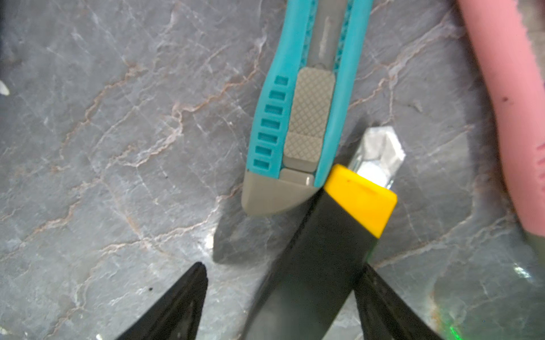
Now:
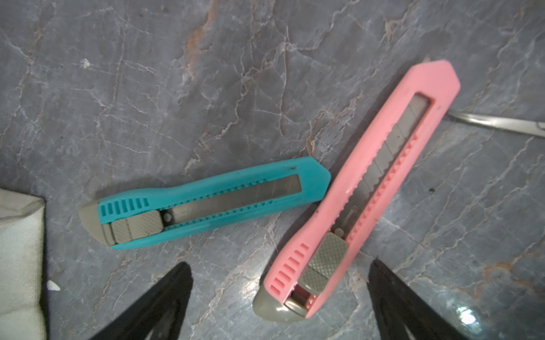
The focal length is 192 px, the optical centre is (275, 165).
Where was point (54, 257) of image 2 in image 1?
[3, 29]
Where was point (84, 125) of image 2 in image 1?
out of view
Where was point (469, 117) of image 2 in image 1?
out of view
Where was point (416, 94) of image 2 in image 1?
out of view
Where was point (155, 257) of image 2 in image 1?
[187, 72]
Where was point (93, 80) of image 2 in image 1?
out of view
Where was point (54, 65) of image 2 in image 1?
out of view
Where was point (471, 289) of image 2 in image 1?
out of view
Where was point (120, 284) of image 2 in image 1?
[116, 104]
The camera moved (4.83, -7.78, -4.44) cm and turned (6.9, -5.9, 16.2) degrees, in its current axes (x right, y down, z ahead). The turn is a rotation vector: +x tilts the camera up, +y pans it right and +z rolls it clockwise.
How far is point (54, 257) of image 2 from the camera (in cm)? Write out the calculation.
Match in image 1: (3, 29)
Lens distortion: small, but non-square pixels can throw off triangulation
Estimated depth: about 14.9 cm
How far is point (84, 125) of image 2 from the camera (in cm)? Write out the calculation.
Match in image 1: out of view, so can't triangulate
Estimated depth: about 13.1 cm
